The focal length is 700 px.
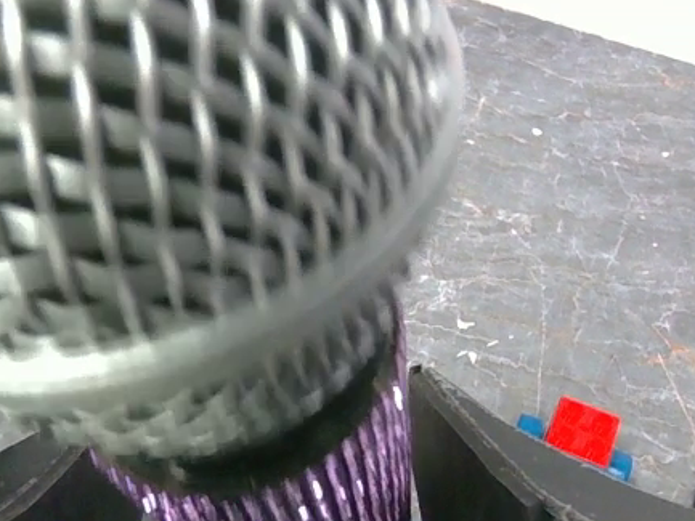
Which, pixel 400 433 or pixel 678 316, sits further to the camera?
pixel 678 316

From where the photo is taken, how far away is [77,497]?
0.290 feet

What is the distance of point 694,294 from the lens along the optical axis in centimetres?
48.2

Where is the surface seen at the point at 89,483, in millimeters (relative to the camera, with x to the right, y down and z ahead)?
(-37, 32, 94)

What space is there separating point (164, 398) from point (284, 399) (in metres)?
0.017

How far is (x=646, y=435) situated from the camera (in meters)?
0.418

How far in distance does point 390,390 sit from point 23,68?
0.064 meters

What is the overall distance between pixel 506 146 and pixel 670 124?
0.134m

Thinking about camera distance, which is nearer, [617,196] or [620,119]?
[617,196]

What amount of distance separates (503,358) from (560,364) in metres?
0.036

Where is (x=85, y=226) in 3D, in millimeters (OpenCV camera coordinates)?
(-20, -3, 52)

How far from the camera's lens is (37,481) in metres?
0.081

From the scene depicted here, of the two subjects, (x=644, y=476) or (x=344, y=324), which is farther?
(x=644, y=476)

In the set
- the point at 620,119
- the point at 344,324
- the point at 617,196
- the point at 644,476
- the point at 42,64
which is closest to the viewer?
the point at 42,64

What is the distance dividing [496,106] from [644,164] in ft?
0.413

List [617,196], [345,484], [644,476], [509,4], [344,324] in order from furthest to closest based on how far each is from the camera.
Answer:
[509,4], [617,196], [644,476], [345,484], [344,324]

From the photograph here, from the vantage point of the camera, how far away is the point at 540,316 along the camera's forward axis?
471mm

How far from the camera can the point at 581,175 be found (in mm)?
554

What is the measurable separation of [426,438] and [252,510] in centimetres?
4.8

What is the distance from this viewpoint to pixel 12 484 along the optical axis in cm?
7.9

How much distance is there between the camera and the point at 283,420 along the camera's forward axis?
0.078 metres

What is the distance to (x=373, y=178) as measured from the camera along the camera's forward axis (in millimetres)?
65

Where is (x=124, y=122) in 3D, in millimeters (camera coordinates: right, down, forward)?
(-16, -10, 50)
